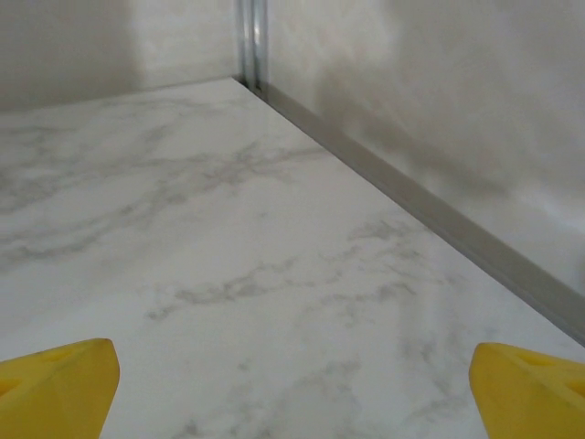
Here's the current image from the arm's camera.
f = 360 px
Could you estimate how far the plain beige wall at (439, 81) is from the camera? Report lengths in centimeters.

29.3 centimeters

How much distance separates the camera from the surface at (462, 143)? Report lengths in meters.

0.294 meters

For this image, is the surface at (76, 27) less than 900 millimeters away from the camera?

yes

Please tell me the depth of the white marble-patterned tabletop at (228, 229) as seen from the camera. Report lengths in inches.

10.4 inches

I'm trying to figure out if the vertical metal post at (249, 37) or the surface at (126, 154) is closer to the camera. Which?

the surface at (126, 154)

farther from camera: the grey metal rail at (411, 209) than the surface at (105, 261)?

yes

